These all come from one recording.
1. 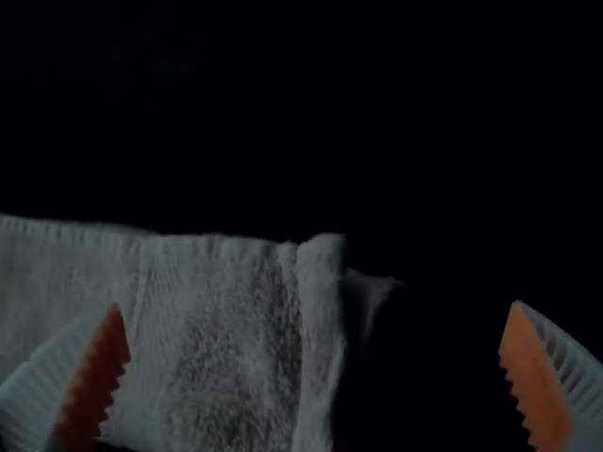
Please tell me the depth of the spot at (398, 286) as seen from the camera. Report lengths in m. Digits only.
0.177

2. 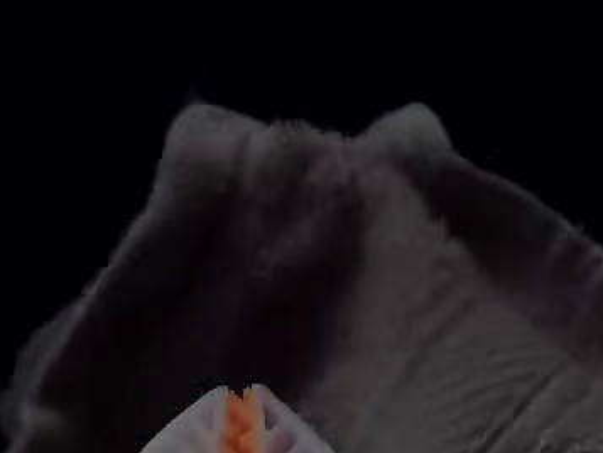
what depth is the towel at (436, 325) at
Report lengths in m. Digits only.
0.178

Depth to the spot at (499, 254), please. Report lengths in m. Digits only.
0.178

